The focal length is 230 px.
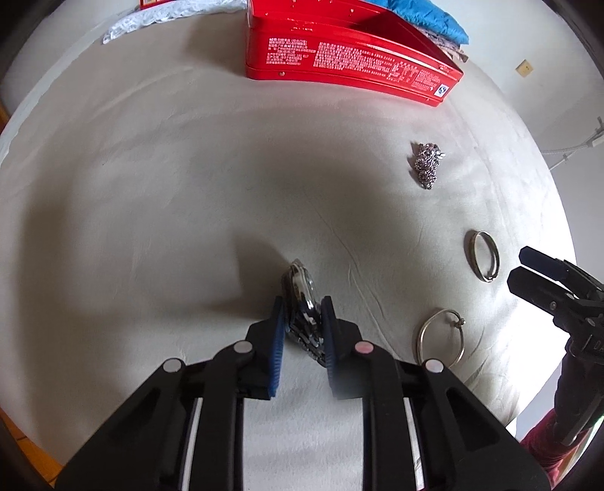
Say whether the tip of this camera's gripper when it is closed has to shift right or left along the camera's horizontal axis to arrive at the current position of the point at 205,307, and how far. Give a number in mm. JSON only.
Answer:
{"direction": "left", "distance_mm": 53}

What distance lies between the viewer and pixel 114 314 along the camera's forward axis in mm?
100

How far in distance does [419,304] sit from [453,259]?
0.053 metres

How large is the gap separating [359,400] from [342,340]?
7.4cm

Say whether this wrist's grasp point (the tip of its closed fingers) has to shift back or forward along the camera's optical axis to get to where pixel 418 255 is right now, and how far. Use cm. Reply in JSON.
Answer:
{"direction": "forward", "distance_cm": 2.1}

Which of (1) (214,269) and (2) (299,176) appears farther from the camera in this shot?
(2) (299,176)

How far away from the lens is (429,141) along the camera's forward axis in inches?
7.66

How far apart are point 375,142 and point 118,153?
0.688ft

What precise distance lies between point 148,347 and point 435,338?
18.6cm

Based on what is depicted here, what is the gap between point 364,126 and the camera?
17.7 centimetres

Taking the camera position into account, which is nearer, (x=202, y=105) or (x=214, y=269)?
(x=214, y=269)

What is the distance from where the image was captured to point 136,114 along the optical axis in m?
0.138

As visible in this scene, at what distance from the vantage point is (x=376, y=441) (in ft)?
0.123

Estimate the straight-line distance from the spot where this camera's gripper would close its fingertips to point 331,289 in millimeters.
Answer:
20

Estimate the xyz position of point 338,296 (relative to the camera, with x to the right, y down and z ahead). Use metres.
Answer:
(0.021, 0.028, 0.132)

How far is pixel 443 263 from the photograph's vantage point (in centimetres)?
15.5

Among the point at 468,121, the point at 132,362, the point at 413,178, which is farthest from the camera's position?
the point at 468,121

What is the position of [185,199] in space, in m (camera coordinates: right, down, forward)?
(-0.073, -0.030, 0.129)

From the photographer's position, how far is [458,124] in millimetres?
228

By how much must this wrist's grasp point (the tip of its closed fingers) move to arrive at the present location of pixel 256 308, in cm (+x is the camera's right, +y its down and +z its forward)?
(-2.5, -0.3, -0.9)

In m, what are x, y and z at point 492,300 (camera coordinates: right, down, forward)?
(0.177, 0.048, 0.159)

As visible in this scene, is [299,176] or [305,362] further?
[299,176]

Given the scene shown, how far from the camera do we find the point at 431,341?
0.136 meters

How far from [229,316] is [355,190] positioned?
0.115 meters

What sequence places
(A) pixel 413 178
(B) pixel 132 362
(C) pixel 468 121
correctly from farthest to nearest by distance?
(C) pixel 468 121
(A) pixel 413 178
(B) pixel 132 362

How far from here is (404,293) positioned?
14.2cm

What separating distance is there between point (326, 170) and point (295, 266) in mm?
75
